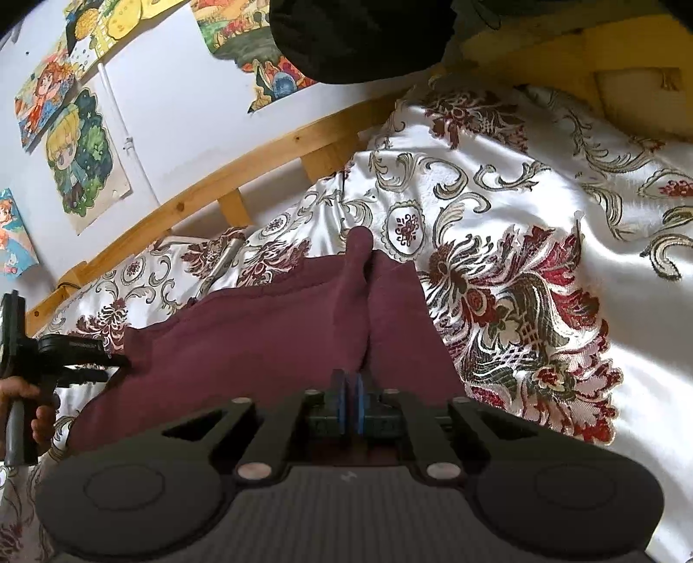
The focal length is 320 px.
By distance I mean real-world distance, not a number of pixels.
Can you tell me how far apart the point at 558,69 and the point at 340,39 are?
11.04 inches

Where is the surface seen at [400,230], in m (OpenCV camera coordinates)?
(0.056, -0.078, 0.353)

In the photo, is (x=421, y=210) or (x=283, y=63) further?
(x=283, y=63)

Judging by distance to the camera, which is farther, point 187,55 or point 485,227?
point 187,55

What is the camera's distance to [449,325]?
21.7 cm

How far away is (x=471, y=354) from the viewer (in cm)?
18.5

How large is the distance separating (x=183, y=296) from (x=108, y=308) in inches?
7.23

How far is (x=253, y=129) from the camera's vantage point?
0.612 m

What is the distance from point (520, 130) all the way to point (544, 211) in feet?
0.606

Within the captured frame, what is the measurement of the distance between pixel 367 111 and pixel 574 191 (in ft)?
1.572

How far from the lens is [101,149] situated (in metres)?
0.579

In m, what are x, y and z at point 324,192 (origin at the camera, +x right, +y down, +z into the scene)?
(-0.042, -0.174, 0.500)

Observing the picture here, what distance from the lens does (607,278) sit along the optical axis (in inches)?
4.57

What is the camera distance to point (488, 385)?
160mm

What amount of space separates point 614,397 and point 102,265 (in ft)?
3.104

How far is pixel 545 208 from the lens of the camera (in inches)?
7.96

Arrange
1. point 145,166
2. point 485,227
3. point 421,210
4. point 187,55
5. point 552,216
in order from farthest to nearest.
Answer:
point 145,166 > point 187,55 > point 421,210 > point 485,227 > point 552,216

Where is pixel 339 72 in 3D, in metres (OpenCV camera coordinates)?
(-0.015, -0.302, 0.350)

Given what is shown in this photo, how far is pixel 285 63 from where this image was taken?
550 millimetres

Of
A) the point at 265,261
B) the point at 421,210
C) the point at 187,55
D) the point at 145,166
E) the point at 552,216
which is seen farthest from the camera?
the point at 145,166

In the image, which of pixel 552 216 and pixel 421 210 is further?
pixel 421 210

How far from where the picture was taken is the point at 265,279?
39.8 cm

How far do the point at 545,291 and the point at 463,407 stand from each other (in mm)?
105
